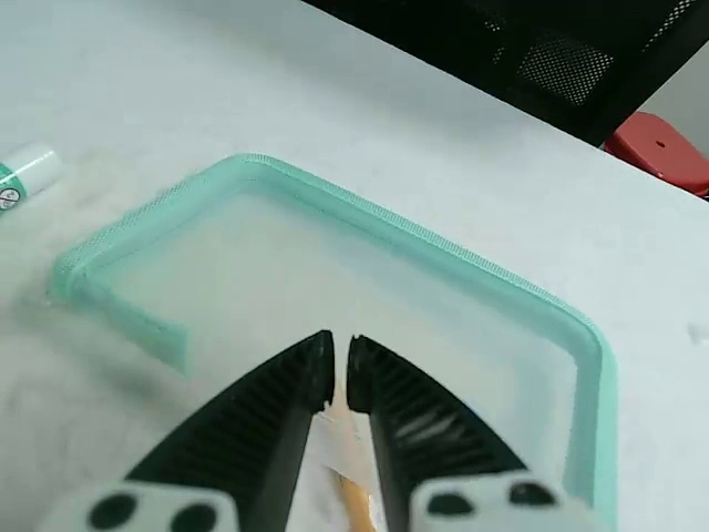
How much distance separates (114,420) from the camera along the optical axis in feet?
0.61

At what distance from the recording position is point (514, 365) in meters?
0.26

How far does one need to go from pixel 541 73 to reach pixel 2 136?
17.49 inches

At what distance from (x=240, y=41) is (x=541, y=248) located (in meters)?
0.24

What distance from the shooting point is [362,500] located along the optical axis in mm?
194

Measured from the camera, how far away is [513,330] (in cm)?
27.1

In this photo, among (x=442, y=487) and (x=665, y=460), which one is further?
(x=665, y=460)

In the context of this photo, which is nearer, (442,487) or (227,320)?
(442,487)

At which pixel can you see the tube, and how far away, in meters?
[24, 176], 0.222 meters

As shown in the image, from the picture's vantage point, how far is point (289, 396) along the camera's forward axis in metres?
0.11

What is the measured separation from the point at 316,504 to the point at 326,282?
0.338ft

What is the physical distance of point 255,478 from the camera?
8.4 centimetres

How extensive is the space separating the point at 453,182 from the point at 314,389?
0.777 ft

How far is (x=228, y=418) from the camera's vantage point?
0.10 m

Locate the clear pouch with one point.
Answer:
[443, 249]

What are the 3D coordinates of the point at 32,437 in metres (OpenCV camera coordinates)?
(-0.117, 0.060, 0.175)

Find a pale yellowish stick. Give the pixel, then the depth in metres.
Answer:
[352,502], 0.193 metres

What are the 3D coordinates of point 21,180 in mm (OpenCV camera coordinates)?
(-151, -38, 220)

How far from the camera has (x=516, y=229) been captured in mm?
321

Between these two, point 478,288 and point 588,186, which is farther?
point 588,186
